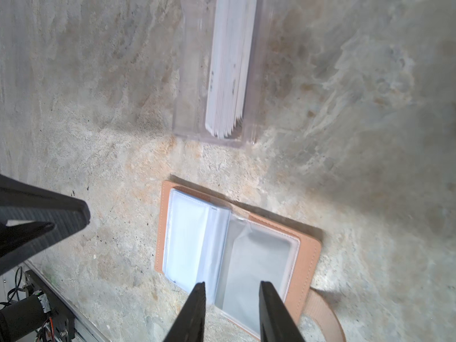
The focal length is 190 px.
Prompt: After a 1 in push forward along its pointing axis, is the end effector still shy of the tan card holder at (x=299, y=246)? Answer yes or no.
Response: yes

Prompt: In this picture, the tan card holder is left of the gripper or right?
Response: right

